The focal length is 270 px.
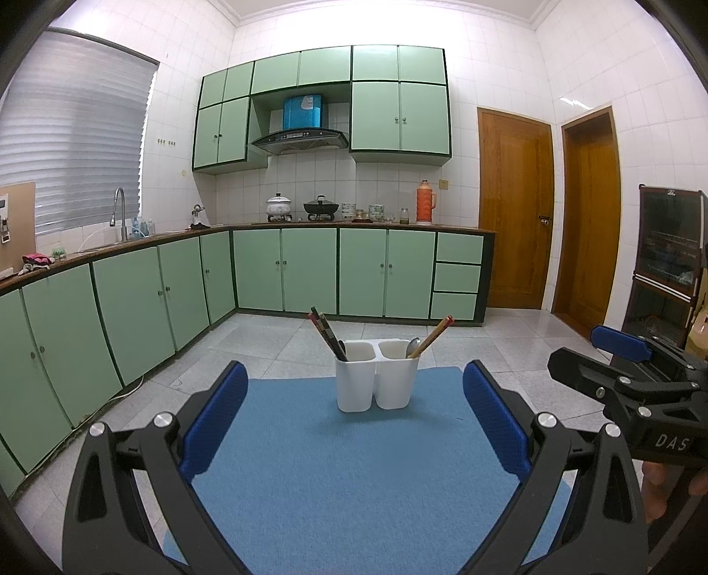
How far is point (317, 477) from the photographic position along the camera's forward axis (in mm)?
327

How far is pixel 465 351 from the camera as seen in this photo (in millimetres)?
1671

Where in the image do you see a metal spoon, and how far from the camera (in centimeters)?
[413, 345], 48.4 centimeters

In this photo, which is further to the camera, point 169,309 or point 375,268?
point 375,268

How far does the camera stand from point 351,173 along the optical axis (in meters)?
2.341

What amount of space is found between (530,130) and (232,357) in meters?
3.279

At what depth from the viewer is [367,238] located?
1.968 m

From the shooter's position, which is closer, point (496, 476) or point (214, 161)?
point (496, 476)

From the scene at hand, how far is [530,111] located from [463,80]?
2.507 feet

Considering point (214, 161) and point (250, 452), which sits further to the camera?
point (214, 161)

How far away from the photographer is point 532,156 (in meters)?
2.050

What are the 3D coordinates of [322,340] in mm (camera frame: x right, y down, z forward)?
(-231, 344, 1854)

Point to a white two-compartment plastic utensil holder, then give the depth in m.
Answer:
(376, 380), 0.461 m

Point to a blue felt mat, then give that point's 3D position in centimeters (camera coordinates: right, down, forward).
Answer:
(354, 469), at (-0.2, 26.8, 34.6)

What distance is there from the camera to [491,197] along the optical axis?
2243 mm

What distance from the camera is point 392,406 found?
18.96 inches

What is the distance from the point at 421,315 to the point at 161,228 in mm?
2245

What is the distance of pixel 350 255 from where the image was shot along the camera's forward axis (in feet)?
6.625

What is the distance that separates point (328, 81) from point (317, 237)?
1322 millimetres

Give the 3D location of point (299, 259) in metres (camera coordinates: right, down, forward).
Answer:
(-0.438, -0.243, 2.077)
